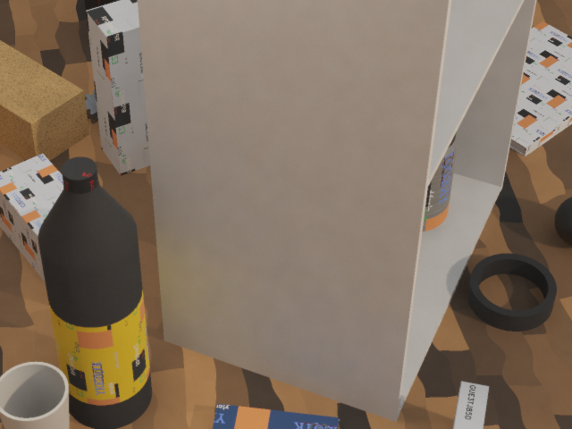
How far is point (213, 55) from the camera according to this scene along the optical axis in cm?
105.5

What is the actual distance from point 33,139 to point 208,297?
36.9 cm

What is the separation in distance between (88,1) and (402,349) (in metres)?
0.753

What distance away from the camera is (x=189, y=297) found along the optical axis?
1.283 metres

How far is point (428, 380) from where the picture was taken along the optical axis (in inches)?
51.89

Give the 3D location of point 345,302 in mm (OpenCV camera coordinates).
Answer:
(56, 82, 1191)

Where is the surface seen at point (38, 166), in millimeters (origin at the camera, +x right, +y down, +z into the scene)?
(-279, -54, 1434)

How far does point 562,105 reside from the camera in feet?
5.327

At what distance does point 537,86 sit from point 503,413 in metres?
0.527

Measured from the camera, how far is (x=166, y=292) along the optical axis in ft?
4.245

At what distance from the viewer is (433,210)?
4.712 ft

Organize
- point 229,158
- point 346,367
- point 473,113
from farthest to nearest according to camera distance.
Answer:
1. point 473,113
2. point 346,367
3. point 229,158

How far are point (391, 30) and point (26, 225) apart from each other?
1.863 ft

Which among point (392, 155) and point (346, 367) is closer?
point (392, 155)

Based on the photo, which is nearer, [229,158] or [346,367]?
[229,158]

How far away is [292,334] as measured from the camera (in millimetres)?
1255

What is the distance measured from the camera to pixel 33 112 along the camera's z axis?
4.945 ft
